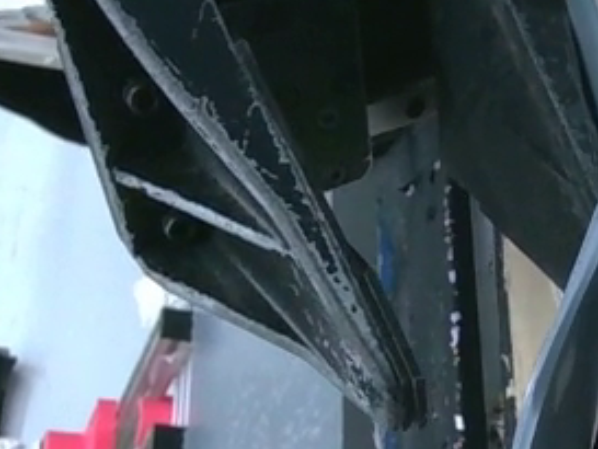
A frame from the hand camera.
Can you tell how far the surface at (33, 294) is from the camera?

300.2cm.

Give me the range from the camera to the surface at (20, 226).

310.7cm.

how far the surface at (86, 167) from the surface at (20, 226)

27.4cm.

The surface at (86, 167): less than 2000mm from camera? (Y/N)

N.

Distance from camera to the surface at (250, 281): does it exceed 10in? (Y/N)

N.

